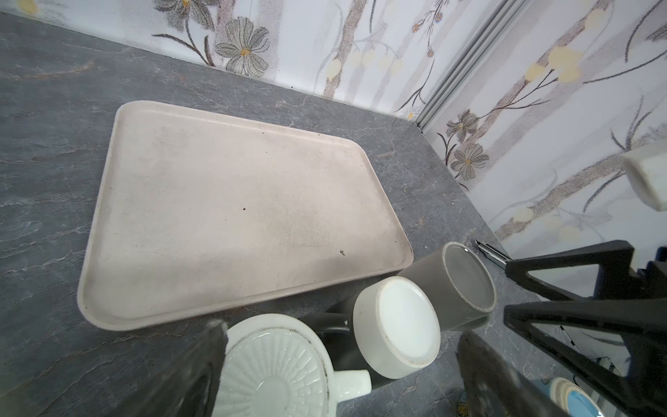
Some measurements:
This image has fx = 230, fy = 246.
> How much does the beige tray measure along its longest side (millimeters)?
398
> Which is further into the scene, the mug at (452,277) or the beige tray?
beige tray
